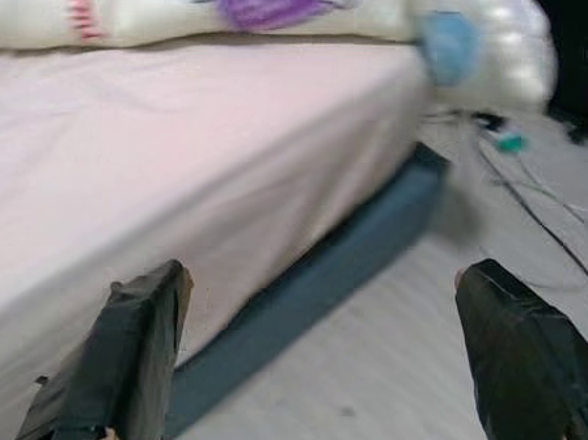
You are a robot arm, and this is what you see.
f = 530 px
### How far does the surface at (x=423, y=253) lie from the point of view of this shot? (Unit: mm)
948 mm from the camera.

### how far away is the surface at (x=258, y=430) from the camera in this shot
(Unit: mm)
The surface at (x=258, y=430) sits about 766 mm away.

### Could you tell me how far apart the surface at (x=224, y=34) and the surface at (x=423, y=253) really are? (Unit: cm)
That's roughly 53.9 cm.

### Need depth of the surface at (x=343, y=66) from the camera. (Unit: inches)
Around 22.6 in.

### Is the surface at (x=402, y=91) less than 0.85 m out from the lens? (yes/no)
yes

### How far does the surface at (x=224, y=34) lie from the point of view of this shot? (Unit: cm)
59.3 cm, roughly.

